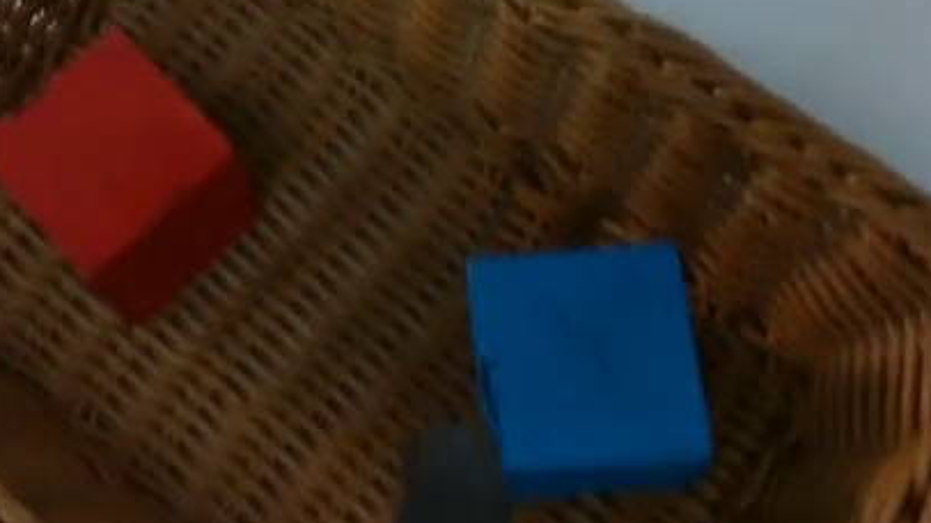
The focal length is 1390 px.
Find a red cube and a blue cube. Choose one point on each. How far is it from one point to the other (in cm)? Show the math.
Red cube: pixel (138, 189), depth ~ 34.4 cm
Blue cube: pixel (590, 395), depth ~ 31.1 cm
Gap across the image ~ 11.4 cm
Depth gap = 34.4 - 31.1 = 3.3 cm
Total distance = sqrt(gap across the image**2 + depth gap**2) = sqrt(11.4**2 + 3.3**2) = 11.9 cm
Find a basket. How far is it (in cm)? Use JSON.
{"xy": [434, 97], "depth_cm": 39.7}
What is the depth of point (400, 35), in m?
0.391
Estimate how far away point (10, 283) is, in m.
0.393
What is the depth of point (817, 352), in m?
0.353
